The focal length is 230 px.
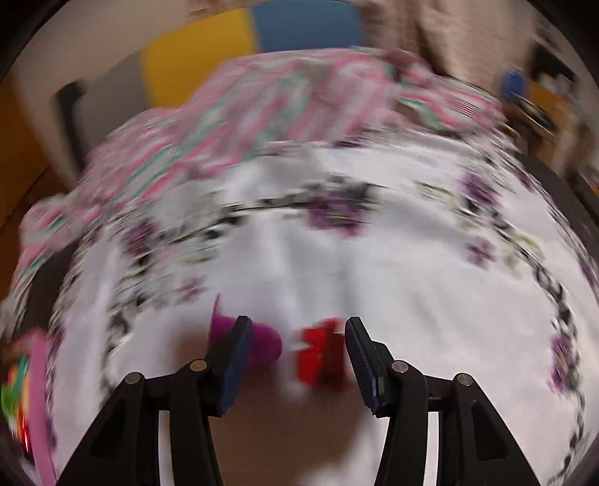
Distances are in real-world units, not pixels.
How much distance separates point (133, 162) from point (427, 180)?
1.858ft

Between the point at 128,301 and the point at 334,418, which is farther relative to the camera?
the point at 128,301

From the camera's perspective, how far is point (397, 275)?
0.552 feet

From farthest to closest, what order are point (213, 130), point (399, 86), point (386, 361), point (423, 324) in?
point (213, 130)
point (399, 86)
point (423, 324)
point (386, 361)

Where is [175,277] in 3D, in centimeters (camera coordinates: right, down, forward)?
(-11.4, 1.5, 19.2)

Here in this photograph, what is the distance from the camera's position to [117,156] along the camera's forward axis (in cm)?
43.8

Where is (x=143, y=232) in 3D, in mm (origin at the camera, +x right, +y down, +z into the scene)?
(-190, -36, 237)

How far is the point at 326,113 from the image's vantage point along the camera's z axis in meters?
0.342

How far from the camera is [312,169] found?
228mm

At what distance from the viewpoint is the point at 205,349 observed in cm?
15.2

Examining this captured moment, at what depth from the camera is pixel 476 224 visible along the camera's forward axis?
6.63 inches

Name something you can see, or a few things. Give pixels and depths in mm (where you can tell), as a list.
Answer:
- purple cup (262,344)
- red block (318,355): 134 mm

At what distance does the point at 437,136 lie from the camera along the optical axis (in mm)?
267

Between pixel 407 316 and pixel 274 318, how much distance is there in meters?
0.097

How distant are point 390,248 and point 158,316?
208 millimetres

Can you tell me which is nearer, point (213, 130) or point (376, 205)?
point (376, 205)

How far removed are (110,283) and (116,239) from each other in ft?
0.225

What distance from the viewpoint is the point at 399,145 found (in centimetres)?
28.0
